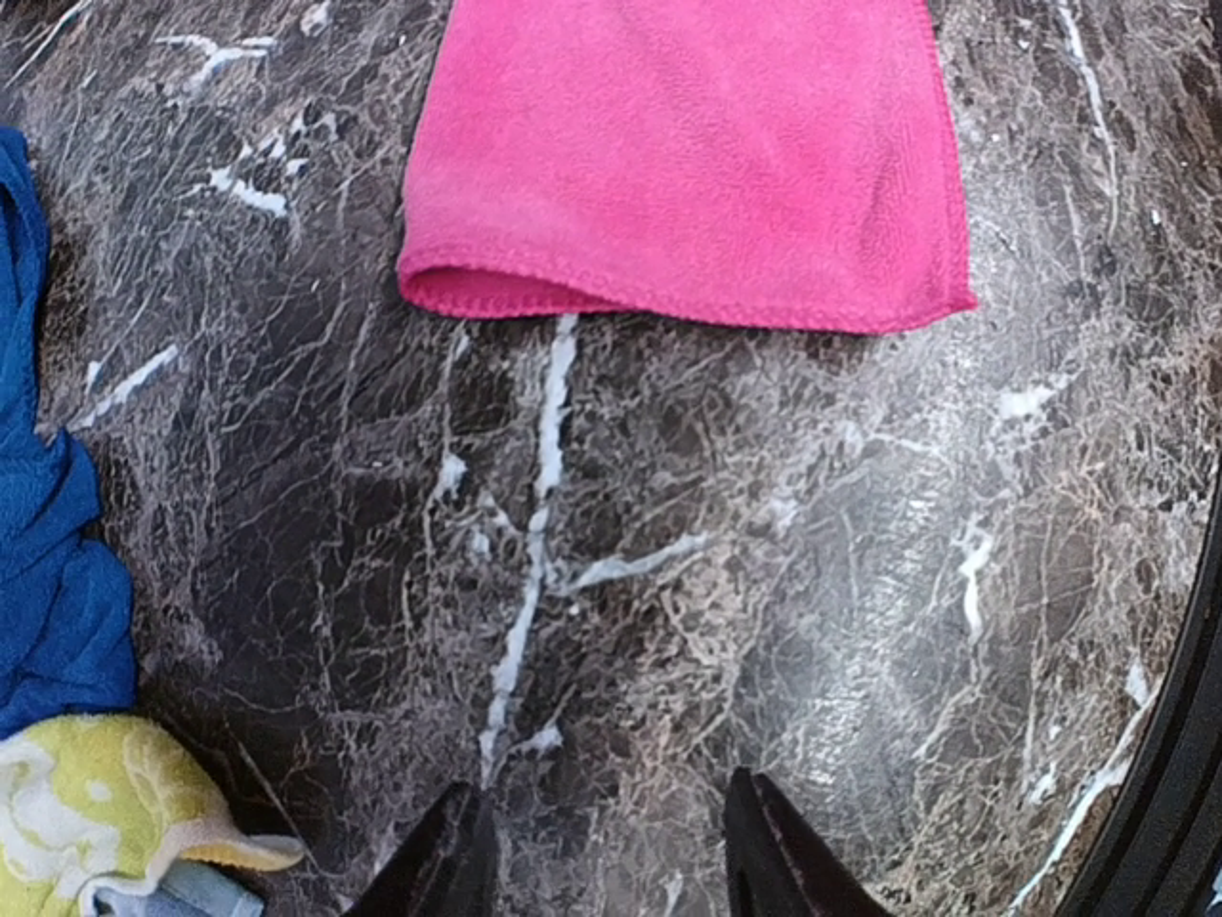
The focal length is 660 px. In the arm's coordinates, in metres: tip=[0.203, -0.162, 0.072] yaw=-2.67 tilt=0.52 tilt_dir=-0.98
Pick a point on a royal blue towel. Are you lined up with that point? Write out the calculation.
Royal blue towel: at (65, 591)
Going straight down, the gripper lands at: (626, 704)
Gap right in the picture ≈ -0.173 m
Gap up in the picture ≈ 0.023 m
Picture right, in the arm's axes = (cos(yaw), sin(yaw)) = (cos(-2.67), sin(-2.67)) = (-0.891, -0.454)
Picture up, in the arm's axes = (-sin(yaw), cos(yaw)) = (0.454, -0.891)
Move = gap right · picture right + gap up · picture up = -0.173 · (-0.891, -0.454) + 0.023 · (0.454, -0.891) = (0.165, 0.058) m
Goal = tip + move = (0.203, -0.162) + (0.165, 0.058) = (0.368, -0.104) m
Length of the move = √(0.165² + 0.058²) = 0.175 m
Lined up (within 0.02 m)? 0.175 ≥ 0.02, so no
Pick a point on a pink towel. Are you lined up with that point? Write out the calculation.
Pink towel: at (707, 161)
Going straight down, the gripper lands at: (626, 704)
Gap right in the picture ≈ 0.025 m
Gap up in the picture ≈ 0.135 m
Picture right, in the arm's axes = (cos(yaw), sin(yaw)) = (cos(-2.67), sin(-2.67)) = (-0.891, -0.454)
Picture up, in the arm's axes = (-sin(yaw), cos(yaw)) = (0.454, -0.891)
Move = gap right · picture right + gap up · picture up = 0.025 · (-0.891, -0.454) + 0.135 · (0.454, -0.891) = (0.039, -0.132) m
Goal = tip + move = (0.203, -0.162) + (0.039, -0.132) = (0.242, -0.294) m
Length of the move = √(0.039² + (-0.132)²) = 0.138 m
Lined up (within 0.02 m)? 0.138 ≥ 0.02, so no
